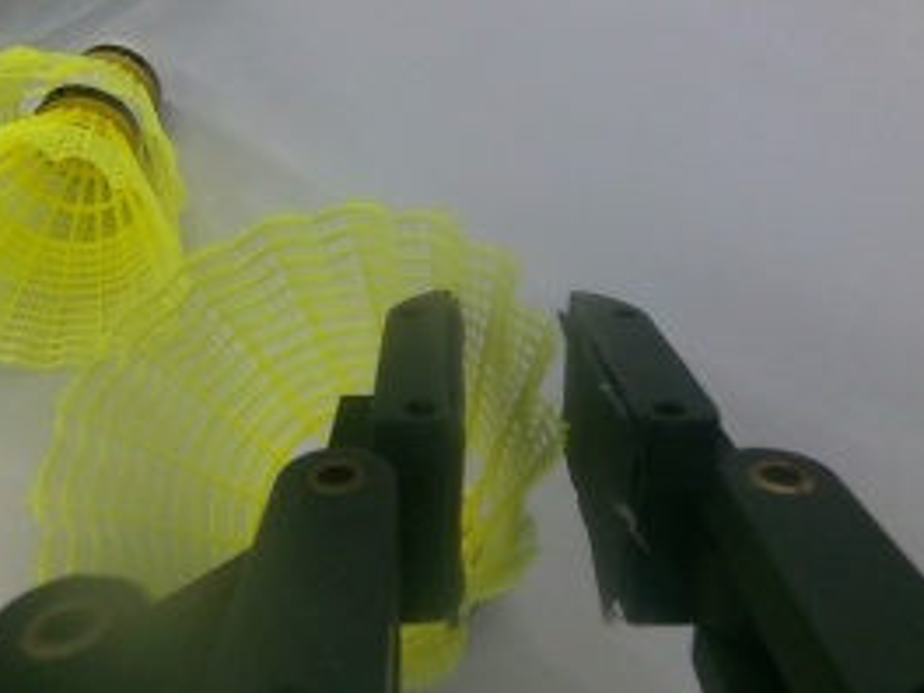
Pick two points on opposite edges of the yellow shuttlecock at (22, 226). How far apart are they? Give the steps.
Actual span ≈ 7.4 cm
Endpoints: (22, 50), (22, 362)
Span in pixels = 362 − 50 = 312 px
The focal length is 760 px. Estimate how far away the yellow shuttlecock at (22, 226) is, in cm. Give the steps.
Distance = focal length × actual span ÷ span in pixels = 760 × 7.4 ÷ 312 = 18.0 cm
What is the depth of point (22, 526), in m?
0.162
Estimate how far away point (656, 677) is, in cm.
13.9
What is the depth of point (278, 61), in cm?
26.2
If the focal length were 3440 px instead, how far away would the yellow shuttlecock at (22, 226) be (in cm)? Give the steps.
Distance = focal length × actual span ÷ span in pixels = 3440 × 7.4 ÷ 312 = 81.6 cm
